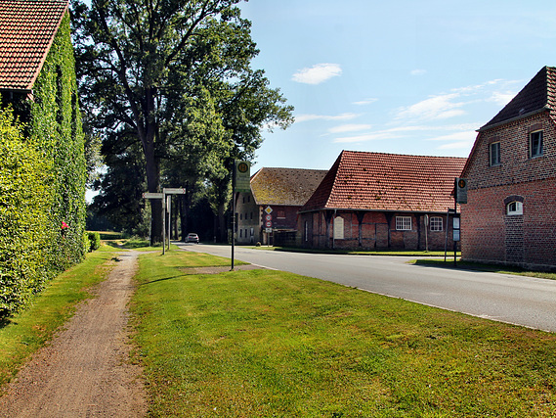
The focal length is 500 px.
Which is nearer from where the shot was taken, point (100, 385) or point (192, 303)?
point (100, 385)

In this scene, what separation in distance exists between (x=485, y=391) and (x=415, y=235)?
36.6 meters

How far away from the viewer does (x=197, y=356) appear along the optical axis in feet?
22.1

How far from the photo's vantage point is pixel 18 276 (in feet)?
29.5

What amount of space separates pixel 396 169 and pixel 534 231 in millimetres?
21588

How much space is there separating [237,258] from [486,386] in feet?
63.5

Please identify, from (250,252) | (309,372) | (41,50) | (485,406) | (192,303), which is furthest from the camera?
(250,252)

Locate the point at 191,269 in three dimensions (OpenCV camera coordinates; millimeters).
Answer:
(-3021, 2104, 17427)

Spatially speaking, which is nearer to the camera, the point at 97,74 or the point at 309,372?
the point at 309,372

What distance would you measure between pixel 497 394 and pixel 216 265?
14.6 metres

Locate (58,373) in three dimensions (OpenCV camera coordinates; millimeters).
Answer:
(-2880, 2150, 6557)

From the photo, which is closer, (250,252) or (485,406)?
(485,406)

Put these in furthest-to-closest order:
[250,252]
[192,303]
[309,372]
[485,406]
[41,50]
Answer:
1. [250,252]
2. [41,50]
3. [192,303]
4. [309,372]
5. [485,406]

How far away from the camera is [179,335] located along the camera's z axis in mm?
7994

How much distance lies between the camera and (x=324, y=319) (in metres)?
8.24

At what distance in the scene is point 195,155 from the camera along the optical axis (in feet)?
119

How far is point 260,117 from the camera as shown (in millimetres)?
50174

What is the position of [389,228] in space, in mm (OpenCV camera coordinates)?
(8771, 1539, 39673)

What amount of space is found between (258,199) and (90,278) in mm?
43177

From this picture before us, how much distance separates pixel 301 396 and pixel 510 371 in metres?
2.14

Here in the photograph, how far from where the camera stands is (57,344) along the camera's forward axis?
8055 millimetres

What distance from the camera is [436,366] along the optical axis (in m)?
5.48

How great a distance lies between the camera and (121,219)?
227ft
